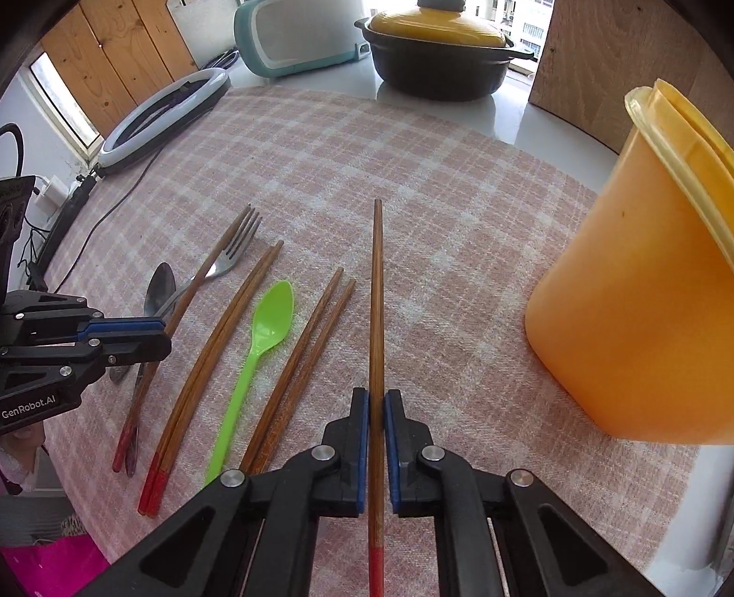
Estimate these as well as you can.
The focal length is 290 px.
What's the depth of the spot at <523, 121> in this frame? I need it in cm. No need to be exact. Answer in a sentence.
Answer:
The camera is separated from the spot at <523, 121> by 24 centimetres.
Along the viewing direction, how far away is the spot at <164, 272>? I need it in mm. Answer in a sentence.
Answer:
Measured from the camera, the spot at <164, 272> is 176 millimetres away.
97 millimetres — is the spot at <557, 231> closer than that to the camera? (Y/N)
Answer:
N
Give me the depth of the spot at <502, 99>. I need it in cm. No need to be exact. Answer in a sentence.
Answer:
Along the camera's viewing axis, the spot at <502, 99> is 26 centimetres out.
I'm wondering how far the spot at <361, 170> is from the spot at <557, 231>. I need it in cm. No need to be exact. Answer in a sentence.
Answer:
The vector from the spot at <557, 231> to the spot at <361, 170> has a length of 15 centimetres.
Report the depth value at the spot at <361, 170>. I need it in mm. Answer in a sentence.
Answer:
The spot at <361, 170> lies at roughly 210 millimetres from the camera.
